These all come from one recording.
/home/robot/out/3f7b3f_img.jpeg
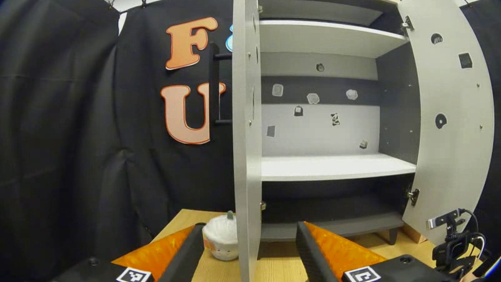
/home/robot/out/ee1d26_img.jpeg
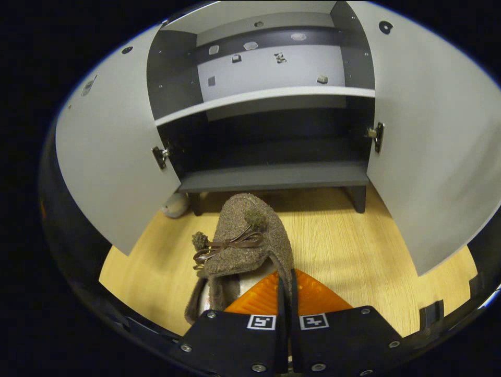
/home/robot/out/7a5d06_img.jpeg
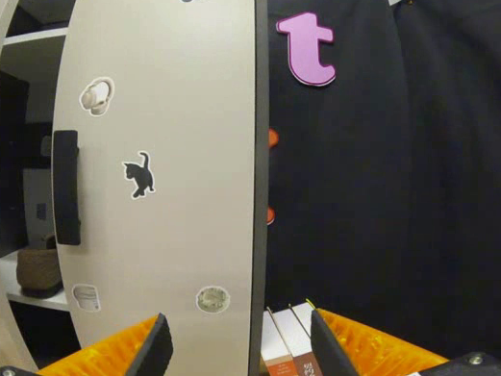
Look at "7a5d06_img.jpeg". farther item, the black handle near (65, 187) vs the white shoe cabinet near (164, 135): the white shoe cabinet
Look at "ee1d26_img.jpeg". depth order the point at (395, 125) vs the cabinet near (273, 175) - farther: the cabinet near (273, 175)
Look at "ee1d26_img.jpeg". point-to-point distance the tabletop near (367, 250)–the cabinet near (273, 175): 29.0 cm
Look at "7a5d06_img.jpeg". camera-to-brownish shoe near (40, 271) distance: 37.8 cm
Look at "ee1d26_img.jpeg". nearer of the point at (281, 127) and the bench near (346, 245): the bench near (346, 245)
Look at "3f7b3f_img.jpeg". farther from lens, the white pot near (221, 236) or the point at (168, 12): the point at (168, 12)
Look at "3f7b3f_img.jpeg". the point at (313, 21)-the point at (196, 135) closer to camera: the point at (313, 21)
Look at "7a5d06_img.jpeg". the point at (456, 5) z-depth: 69.1 cm
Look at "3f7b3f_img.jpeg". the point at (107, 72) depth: 87.1 cm
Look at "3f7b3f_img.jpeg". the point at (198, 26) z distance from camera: 96.4 cm
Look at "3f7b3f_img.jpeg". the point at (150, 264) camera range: 8.8 cm
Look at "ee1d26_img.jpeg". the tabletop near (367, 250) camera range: 27.1 cm
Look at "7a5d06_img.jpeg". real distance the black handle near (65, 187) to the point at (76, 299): 17.3 cm
